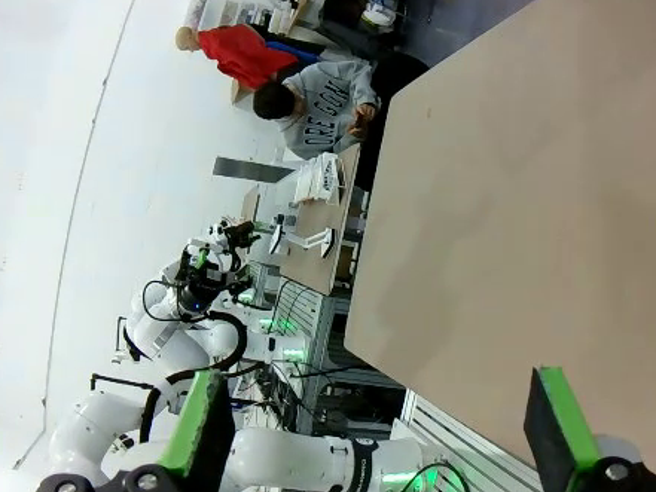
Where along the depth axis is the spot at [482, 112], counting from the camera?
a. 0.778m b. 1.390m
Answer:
a
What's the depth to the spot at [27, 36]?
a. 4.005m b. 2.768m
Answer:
a
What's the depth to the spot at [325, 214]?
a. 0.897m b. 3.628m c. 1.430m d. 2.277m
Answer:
d
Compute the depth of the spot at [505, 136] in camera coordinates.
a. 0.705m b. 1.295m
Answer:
a
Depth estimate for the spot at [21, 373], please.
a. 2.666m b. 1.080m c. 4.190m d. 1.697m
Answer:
c
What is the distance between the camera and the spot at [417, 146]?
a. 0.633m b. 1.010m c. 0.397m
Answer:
b
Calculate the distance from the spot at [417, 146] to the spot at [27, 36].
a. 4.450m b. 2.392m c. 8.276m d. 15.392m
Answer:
a
